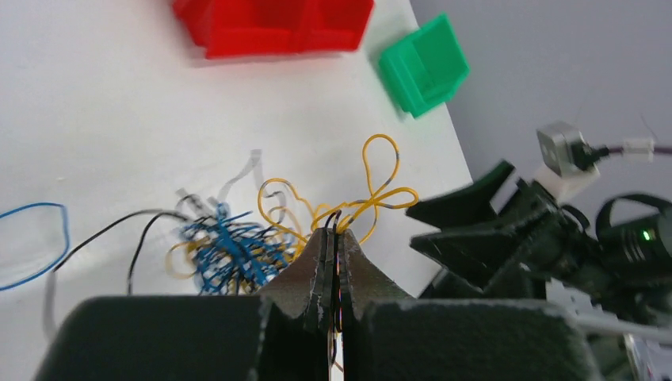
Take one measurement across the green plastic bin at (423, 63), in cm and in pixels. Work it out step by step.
Real span ≈ 12.1 cm
Opposite edges: (407, 36), (445, 101)
Apparent span = √((445 − 407)² + (101 − 36)²) = 75 px
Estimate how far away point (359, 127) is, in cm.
50.7
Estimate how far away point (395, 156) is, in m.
0.558
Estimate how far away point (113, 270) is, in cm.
25.9
